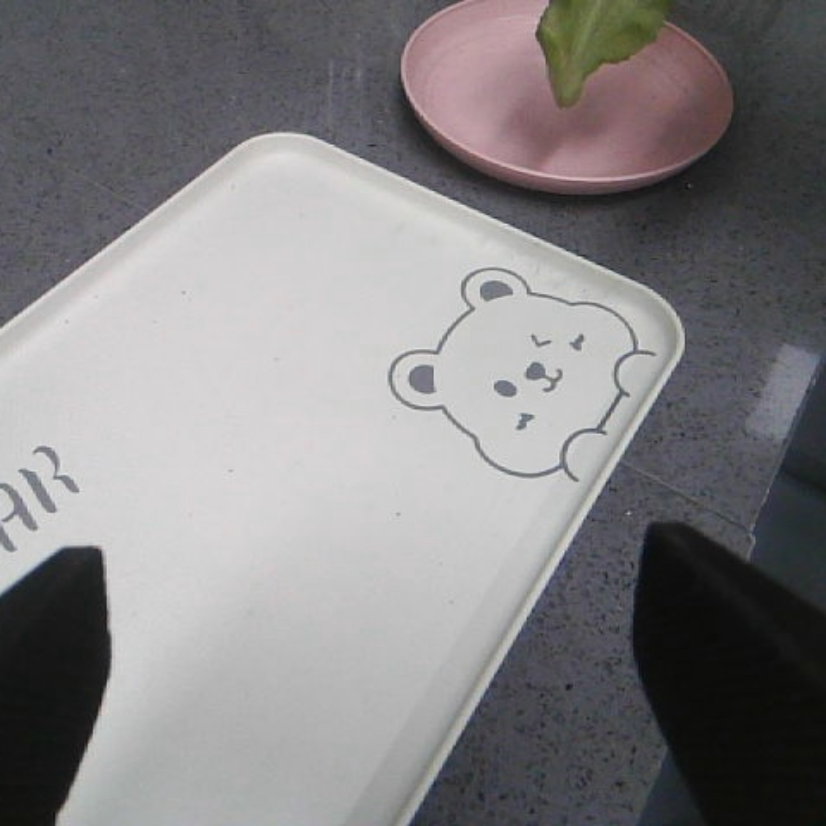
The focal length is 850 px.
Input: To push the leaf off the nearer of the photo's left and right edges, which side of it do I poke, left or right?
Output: Left
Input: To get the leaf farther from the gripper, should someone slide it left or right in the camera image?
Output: Right
